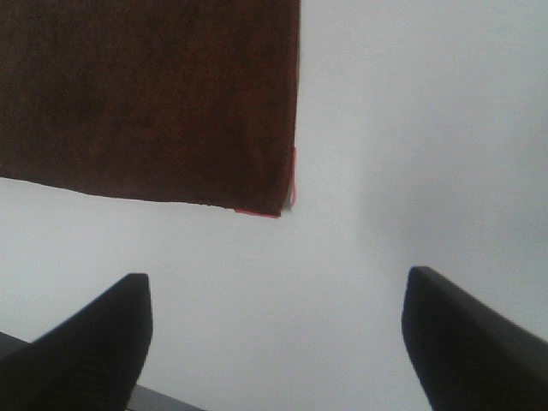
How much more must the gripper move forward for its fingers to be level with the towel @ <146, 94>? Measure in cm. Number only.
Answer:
17.4
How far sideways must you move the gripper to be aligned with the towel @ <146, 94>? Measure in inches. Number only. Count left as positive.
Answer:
+3.0
